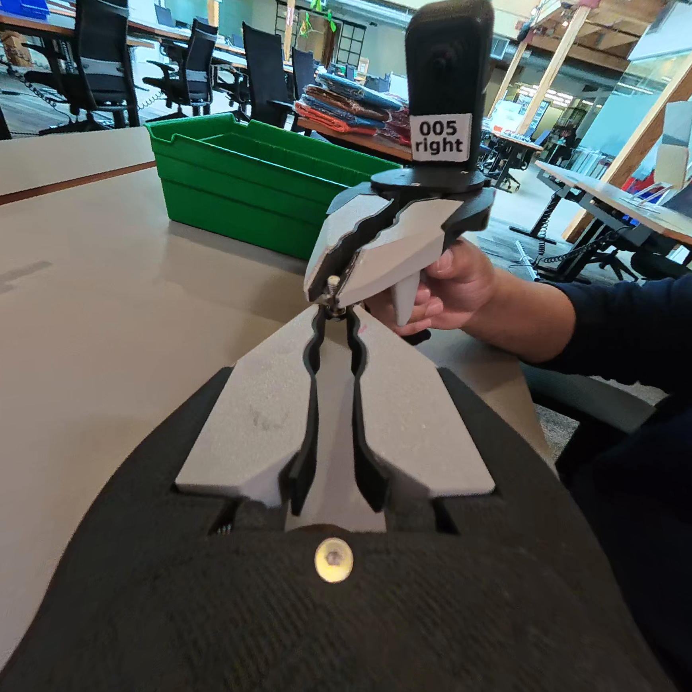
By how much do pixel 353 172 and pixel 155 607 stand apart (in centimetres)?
55.3

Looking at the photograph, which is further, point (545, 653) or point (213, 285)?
point (213, 285)

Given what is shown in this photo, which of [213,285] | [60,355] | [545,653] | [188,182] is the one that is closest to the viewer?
[545,653]

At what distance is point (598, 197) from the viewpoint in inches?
84.63

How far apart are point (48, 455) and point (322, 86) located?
187.3 cm

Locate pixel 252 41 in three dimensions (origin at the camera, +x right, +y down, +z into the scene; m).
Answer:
(-0.537, -1.733, 1.748)

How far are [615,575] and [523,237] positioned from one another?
161.27 inches

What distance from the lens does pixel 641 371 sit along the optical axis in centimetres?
32.8

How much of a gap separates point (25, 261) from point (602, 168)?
19.794ft

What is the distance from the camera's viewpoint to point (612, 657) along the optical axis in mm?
45

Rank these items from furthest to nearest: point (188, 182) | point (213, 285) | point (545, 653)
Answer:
point (188, 182), point (213, 285), point (545, 653)

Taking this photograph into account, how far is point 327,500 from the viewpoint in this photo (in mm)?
191

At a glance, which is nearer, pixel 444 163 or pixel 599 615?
pixel 599 615

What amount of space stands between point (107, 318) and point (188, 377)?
91mm

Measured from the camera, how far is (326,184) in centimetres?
32.8

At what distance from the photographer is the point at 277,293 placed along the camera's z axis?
1.098 ft

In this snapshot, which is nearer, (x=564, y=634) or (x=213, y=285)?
(x=564, y=634)

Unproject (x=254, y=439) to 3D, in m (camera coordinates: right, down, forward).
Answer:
(-0.021, 0.021, 0.074)

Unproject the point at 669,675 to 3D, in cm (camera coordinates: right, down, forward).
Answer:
(20.7, 21.1, 21.9)

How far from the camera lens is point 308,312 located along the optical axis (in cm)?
12.2

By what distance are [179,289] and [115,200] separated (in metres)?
0.21

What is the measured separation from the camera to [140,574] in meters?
0.05

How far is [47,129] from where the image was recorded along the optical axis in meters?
2.35
